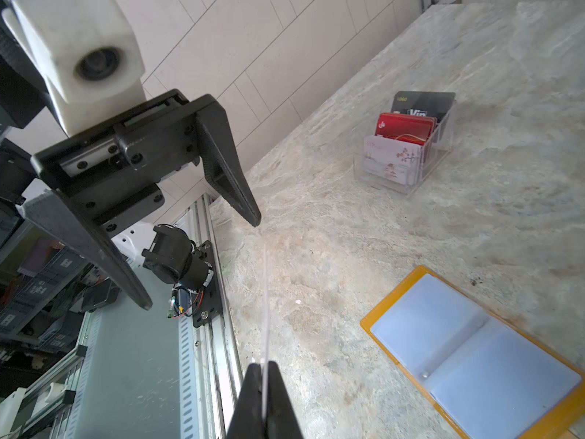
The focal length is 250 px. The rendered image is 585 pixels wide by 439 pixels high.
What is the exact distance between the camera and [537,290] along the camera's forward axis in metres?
0.28

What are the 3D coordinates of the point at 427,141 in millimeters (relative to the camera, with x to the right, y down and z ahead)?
(178, -97, 373)

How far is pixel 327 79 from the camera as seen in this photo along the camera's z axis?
0.72m

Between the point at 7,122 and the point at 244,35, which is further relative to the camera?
the point at 244,35

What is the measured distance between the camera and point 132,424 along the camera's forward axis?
1.318 feet

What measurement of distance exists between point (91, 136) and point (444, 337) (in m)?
0.35

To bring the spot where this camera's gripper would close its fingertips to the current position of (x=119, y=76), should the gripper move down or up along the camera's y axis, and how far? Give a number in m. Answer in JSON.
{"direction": "up", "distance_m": 0.120}

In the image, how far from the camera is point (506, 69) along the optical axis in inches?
17.59

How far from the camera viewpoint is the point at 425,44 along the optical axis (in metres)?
0.59

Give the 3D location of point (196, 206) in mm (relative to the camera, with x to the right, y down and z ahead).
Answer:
(-303, -36, 732)

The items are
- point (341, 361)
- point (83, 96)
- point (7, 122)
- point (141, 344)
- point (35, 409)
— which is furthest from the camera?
point (35, 409)

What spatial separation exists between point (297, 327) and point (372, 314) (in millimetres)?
109

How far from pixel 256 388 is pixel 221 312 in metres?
0.42

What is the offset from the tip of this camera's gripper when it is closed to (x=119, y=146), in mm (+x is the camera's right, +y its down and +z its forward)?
(-92, -99, 51)

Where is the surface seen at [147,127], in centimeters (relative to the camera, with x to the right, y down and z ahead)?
(-9.1, -5.4, 14.5)

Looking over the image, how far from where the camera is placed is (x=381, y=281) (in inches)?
13.71

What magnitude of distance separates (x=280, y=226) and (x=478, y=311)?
12.62 inches

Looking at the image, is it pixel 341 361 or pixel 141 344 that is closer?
pixel 341 361

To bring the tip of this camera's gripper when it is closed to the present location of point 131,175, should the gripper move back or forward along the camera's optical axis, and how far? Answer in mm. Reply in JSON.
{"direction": "forward", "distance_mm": 73}

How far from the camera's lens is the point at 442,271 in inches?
12.68

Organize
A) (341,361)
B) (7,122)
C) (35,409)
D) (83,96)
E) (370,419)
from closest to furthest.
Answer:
(83,96) → (7,122) → (370,419) → (341,361) → (35,409)

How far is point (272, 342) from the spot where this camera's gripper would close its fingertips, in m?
0.31

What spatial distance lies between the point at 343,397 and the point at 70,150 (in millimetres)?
344

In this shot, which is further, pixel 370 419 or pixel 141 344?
pixel 141 344

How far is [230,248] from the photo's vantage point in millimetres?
547

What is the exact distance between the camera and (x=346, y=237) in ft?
1.36

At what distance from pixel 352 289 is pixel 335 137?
0.34 metres
